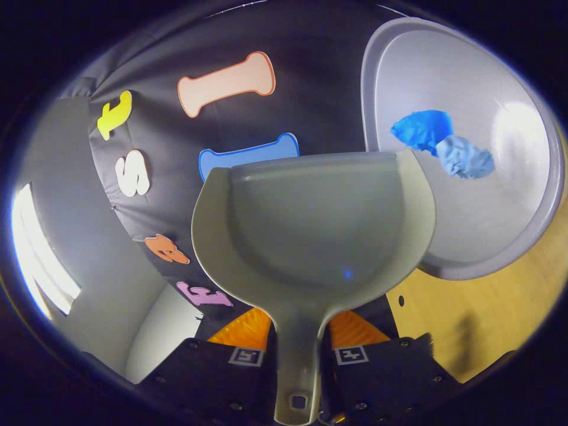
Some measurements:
- the dustpan @ x=313, y=225 observed depth: 16 cm
- the spot at x=239, y=175 to the dustpan @ x=313, y=225 dist: 10 cm
- nearest pick (the spot at x=265, y=152, the spot at x=220, y=284): The spot at x=220, y=284
- the spot at x=262, y=325 camera distance: 9 cm
- straight-line distance the spot at x=237, y=222 to the spot at x=220, y=284: 7 cm
- estimated depth of the spot at x=240, y=254: 16 cm
- depth at the spot at x=239, y=175: 19 cm
- depth of the spot at x=237, y=222: 18 cm
